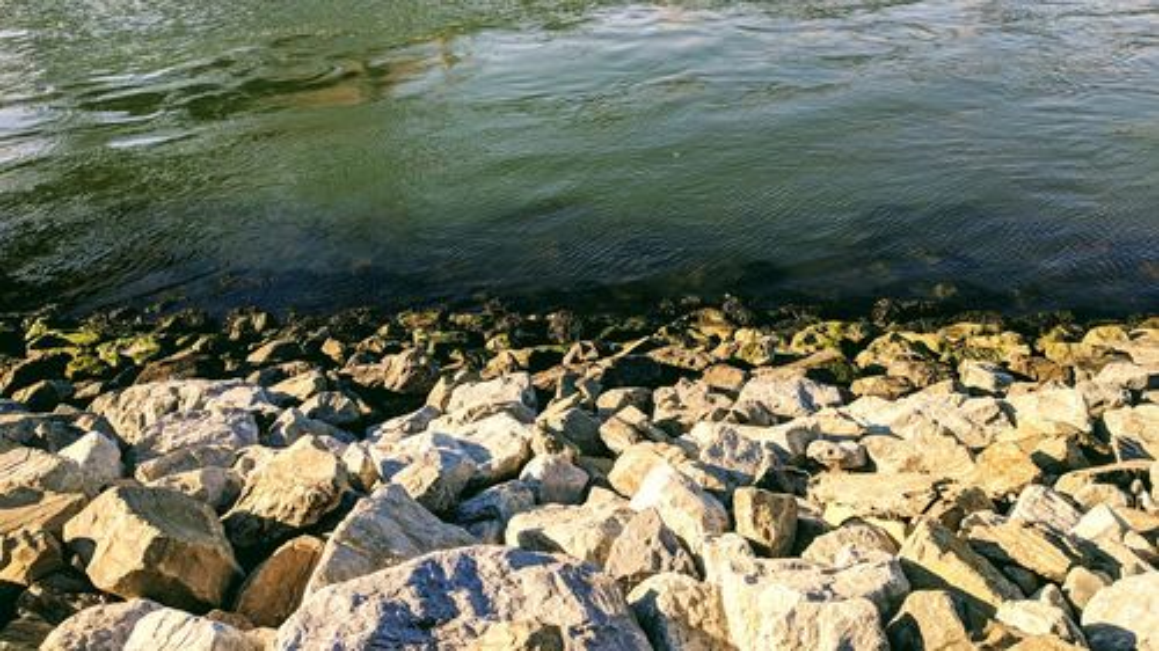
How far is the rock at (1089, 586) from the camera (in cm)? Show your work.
Edges: (1072, 604), (1107, 573)
Physical span ≈ 23.1 cm
Span in pixels = √((1107 - 1072)² + (604 - 573)²) = 47 px
Focal length ≈ 920 px
Distance from the camera = focal length · physical span / span in pixels = 920 · 23.1 / 47 = 452.2 cm
